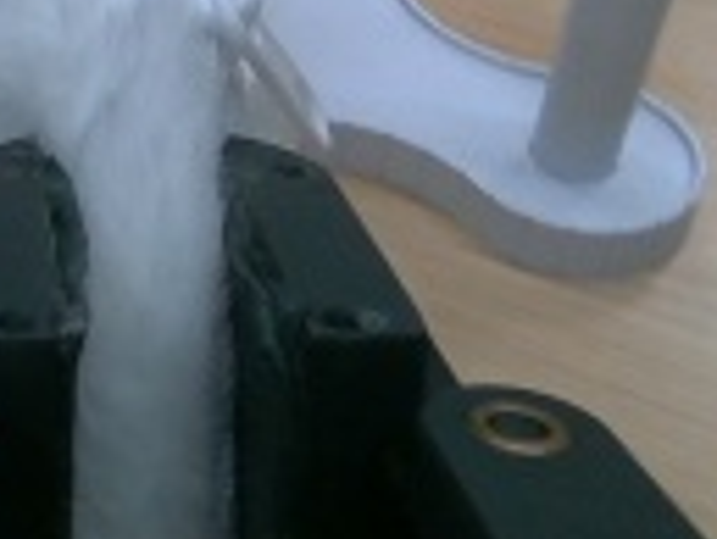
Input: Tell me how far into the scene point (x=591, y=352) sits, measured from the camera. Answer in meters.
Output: About 0.289 m.
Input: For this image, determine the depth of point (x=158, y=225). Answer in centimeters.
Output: Its depth is about 9.2 cm.
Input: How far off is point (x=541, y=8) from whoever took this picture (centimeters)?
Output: Close to 37.6 cm.
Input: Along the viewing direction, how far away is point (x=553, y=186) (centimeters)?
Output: Point (x=553, y=186) sits about 30.2 cm away.
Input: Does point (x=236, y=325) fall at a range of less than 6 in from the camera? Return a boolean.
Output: true
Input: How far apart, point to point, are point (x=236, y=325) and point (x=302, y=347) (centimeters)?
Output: Approximately 1.4 cm.
